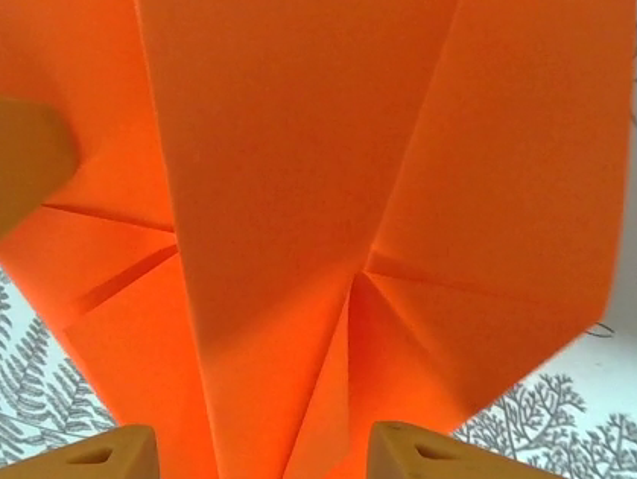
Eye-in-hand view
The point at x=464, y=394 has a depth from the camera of 0.12 m.
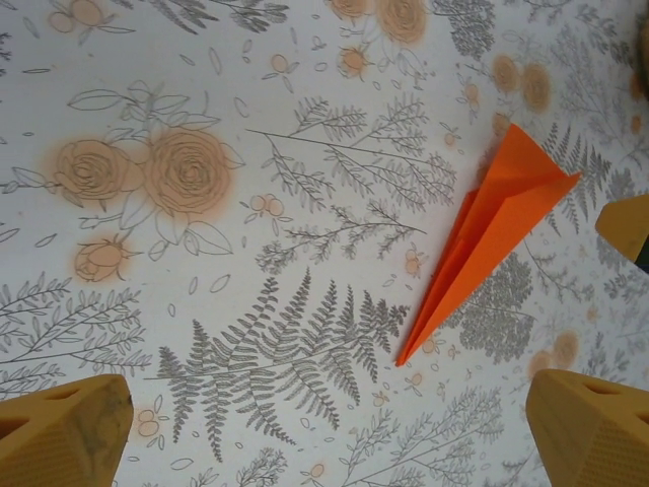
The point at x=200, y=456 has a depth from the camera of 0.20 m.
